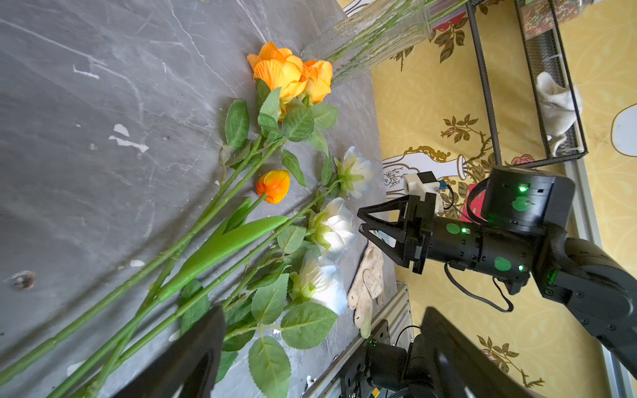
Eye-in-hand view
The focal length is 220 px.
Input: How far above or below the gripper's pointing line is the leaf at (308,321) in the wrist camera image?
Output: Down 127 millimeters.
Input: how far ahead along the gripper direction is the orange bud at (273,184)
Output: Approximately 169 millimeters.
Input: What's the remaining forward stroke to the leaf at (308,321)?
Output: Approximately 87 millimeters.
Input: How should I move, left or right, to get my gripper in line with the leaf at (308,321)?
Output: Left.
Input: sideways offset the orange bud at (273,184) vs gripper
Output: Left 53 millimeters.
